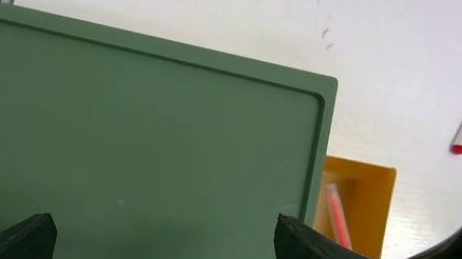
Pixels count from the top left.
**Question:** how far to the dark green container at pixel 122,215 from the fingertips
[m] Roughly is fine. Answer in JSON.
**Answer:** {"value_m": 0.07}

